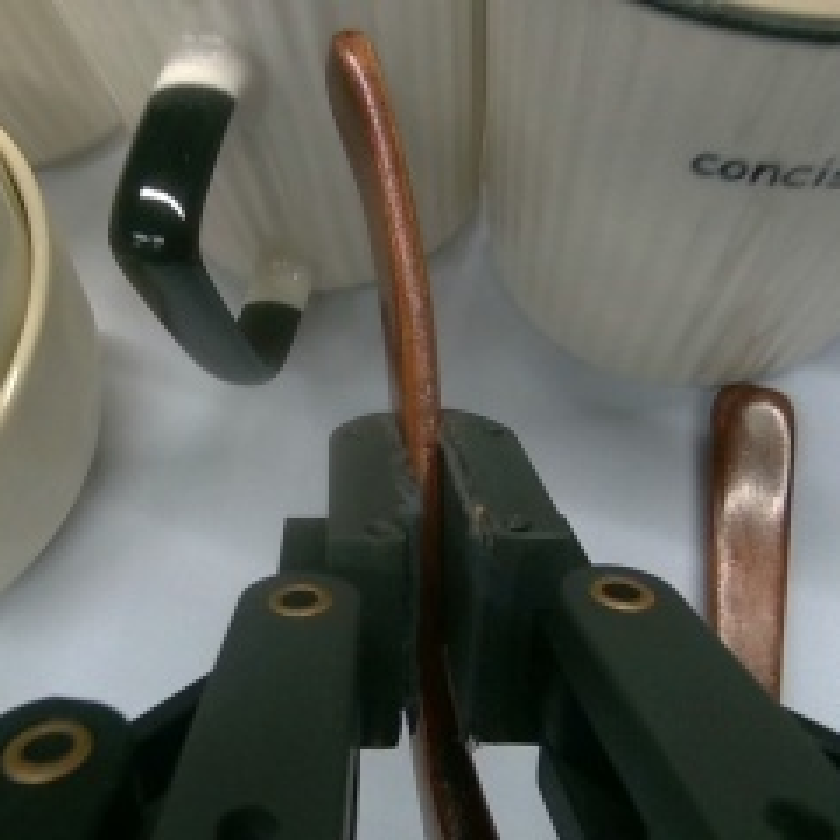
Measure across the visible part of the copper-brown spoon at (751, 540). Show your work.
Physical size ≈ 1.4 cm
Edge pixels: (712, 539), (789, 541)
Size in the image = √((789 - 712)² + (541 - 539)²) = 77 px
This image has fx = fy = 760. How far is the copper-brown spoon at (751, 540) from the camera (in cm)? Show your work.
Depth = focal length × physical size / size in the image = 760 × 1.4 / 77 = 13.8 cm
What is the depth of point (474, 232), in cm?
19.1
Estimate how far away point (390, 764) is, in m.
0.143
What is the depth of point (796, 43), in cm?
8.3
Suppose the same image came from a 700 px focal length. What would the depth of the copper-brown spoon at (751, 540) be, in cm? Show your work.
Depth = focal length × physical size / size in the image = 700 × 1.4 / 77 = 12.7 cm
